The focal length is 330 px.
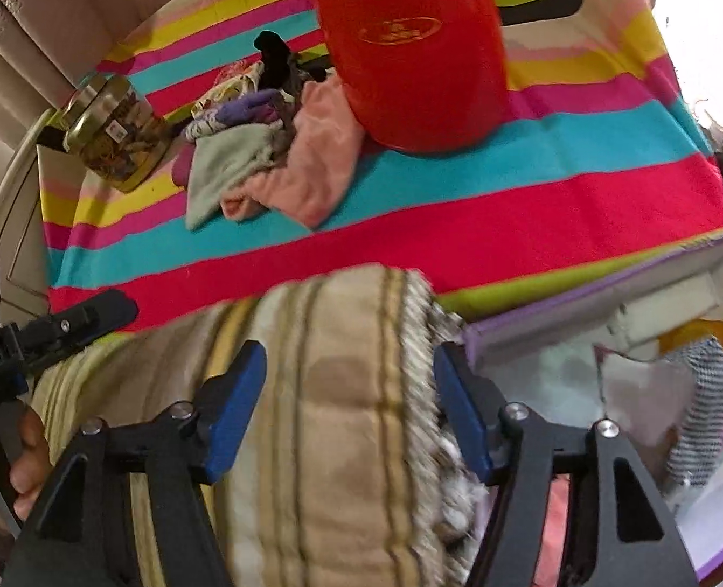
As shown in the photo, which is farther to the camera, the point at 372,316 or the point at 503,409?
the point at 372,316

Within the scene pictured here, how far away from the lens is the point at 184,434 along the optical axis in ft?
0.23

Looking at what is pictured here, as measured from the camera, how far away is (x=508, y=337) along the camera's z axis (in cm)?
18.4

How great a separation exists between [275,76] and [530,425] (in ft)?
1.37

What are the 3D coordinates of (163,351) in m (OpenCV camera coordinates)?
(-0.116, 0.037, 0.170)

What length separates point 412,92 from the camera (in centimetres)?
18.0

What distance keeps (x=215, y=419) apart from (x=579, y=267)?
0.20 meters

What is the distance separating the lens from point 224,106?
0.28 metres

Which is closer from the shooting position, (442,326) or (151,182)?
(442,326)

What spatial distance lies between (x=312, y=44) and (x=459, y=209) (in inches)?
14.19

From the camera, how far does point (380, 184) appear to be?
242 mm

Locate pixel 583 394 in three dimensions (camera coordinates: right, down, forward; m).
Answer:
(0.167, 0.080, 0.202)

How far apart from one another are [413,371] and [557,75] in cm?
29.3

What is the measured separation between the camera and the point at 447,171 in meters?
0.23

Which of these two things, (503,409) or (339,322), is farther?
(339,322)

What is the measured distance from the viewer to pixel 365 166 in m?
0.25

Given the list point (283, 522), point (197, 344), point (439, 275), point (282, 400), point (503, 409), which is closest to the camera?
point (503, 409)

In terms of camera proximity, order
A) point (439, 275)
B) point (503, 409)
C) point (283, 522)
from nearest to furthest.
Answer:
point (503, 409) → point (283, 522) → point (439, 275)

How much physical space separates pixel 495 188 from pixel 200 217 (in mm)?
265

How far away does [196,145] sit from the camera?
0.32m

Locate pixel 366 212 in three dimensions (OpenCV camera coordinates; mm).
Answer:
(4, -59, 238)

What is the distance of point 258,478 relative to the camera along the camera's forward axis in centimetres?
11.7

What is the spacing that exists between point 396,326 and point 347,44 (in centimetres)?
16.8
